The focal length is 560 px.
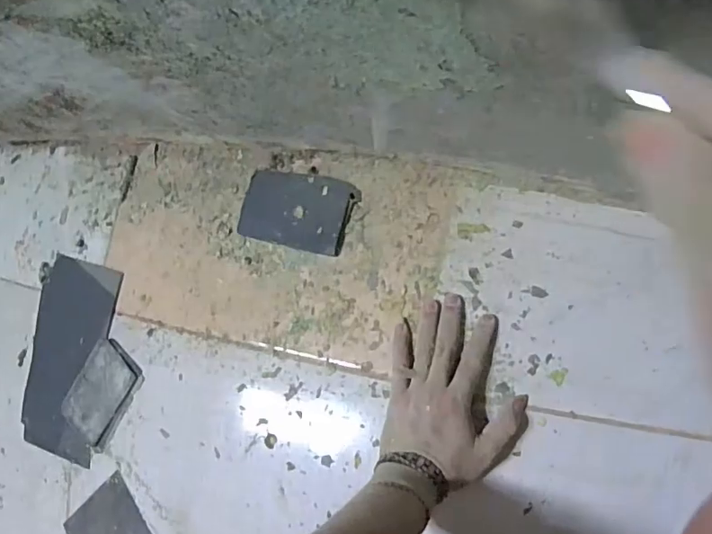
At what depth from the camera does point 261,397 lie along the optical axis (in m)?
0.52

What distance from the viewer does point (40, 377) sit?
2.085 feet

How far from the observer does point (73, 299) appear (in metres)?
0.64

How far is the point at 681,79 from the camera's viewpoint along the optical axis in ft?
0.42

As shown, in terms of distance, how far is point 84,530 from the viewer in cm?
56.8

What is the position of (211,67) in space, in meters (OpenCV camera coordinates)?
(-0.118, -0.157, 0.409)

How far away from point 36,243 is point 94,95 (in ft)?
0.91

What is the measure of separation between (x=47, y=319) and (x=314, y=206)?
40.6 centimetres

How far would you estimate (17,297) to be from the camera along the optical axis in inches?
26.71

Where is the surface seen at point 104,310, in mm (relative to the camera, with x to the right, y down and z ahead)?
(-303, 44, 612)

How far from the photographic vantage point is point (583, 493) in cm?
40.9

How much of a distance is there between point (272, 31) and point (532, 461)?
1.284 feet

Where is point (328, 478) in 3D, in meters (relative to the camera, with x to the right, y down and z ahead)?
(-0.029, 0.192, 0.485)

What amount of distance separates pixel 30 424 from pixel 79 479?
0.12 meters

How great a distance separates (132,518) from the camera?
548 mm

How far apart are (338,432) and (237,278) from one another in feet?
0.61

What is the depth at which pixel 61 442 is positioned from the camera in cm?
60.0
